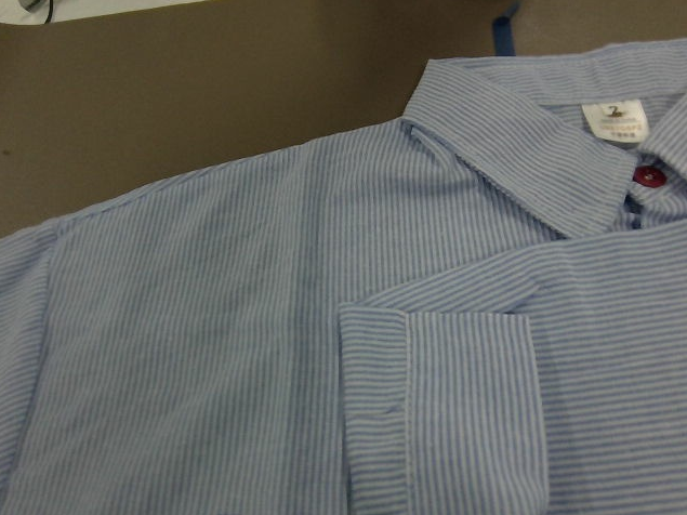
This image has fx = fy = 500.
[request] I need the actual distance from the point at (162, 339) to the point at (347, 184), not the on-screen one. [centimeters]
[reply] 10.5 centimeters
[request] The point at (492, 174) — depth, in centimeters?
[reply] 21.7 centimeters
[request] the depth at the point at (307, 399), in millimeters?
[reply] 184 millimeters
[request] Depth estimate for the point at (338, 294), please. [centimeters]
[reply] 20.4 centimeters
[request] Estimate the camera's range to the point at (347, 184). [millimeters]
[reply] 231 millimeters
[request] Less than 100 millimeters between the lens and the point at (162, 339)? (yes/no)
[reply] No
